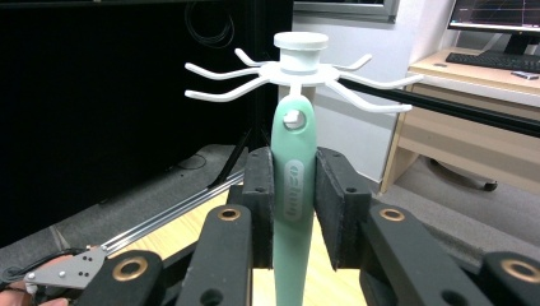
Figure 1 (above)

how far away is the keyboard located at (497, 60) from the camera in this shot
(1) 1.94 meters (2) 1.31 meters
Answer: (2)
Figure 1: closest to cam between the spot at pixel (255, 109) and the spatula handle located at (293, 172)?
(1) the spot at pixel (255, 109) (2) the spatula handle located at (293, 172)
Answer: (2)
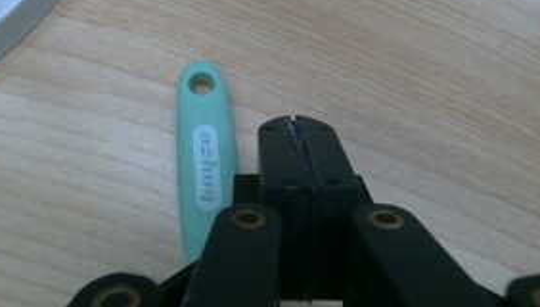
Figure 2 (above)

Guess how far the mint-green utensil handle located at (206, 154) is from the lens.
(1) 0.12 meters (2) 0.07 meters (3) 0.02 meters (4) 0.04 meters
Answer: (1)
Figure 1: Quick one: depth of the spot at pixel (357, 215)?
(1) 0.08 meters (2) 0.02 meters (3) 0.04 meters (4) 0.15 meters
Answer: (1)
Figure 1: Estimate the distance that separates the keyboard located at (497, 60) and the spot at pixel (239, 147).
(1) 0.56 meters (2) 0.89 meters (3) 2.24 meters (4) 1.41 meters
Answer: (4)
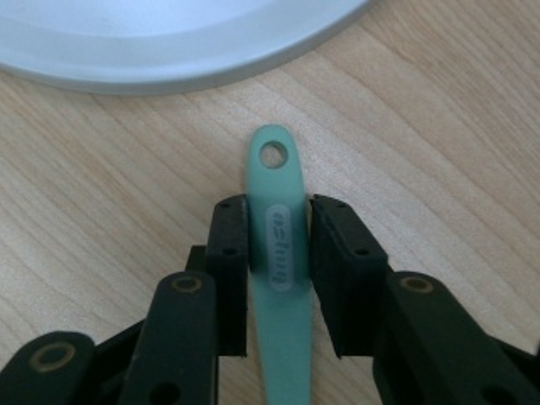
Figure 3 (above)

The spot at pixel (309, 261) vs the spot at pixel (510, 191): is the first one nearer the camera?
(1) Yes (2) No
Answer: (1)
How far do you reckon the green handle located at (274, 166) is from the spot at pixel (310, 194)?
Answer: 0.02 meters.
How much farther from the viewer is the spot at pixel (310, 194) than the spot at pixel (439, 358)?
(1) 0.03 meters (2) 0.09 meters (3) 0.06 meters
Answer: (3)
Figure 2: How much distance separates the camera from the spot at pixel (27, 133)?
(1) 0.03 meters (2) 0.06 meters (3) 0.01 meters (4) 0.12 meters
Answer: (4)
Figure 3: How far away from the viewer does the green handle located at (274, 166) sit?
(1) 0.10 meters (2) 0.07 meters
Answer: (1)
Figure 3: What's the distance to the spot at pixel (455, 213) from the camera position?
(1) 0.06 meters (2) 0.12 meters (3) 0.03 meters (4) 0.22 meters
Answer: (2)
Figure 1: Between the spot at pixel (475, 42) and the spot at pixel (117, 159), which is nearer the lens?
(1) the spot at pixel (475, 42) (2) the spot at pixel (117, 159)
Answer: (2)
